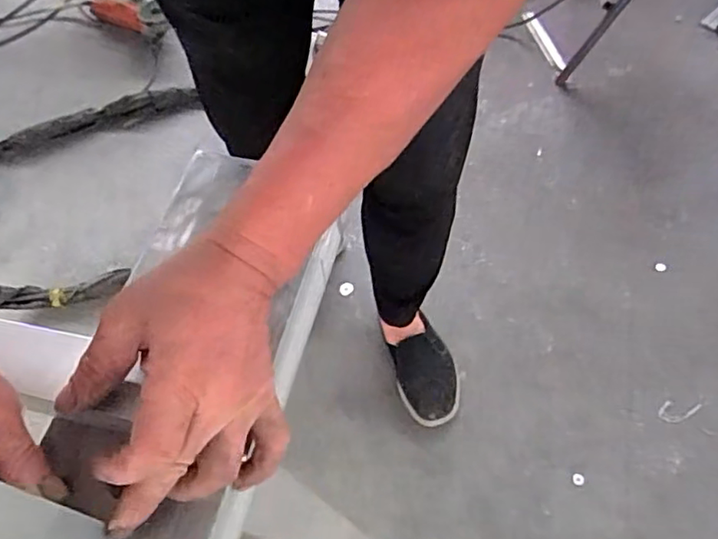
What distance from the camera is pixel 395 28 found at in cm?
30.8

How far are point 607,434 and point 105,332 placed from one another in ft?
2.859

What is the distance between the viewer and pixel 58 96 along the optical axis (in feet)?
4.930

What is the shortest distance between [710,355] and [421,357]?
492 mm

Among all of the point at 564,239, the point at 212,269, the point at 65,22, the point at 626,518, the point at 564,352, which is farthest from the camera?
the point at 65,22

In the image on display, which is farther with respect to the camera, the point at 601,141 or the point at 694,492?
the point at 601,141

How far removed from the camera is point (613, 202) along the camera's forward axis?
1.231m

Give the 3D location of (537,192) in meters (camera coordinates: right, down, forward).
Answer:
(0.371, -0.160, 1.243)

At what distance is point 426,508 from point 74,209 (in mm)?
955

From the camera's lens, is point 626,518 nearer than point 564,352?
Yes

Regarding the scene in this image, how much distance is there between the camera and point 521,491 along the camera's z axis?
0.934 meters

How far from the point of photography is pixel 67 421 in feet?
1.185

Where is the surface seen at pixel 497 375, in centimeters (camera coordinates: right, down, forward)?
(24.0, 18.5, 103.6)

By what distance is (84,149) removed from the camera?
137.0 centimetres

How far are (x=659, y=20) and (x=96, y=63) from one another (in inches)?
55.63

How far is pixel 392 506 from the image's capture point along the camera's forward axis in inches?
37.06

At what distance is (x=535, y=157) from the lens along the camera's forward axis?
1269 mm

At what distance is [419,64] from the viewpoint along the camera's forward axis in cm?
30.9

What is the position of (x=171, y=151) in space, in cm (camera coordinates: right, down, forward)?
(-42.5, -26.6, 135.4)

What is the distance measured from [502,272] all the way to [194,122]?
77.5cm

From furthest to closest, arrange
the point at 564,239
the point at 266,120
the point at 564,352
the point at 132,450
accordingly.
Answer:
the point at 564,239
the point at 564,352
the point at 266,120
the point at 132,450

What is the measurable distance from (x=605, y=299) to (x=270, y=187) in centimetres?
92.8
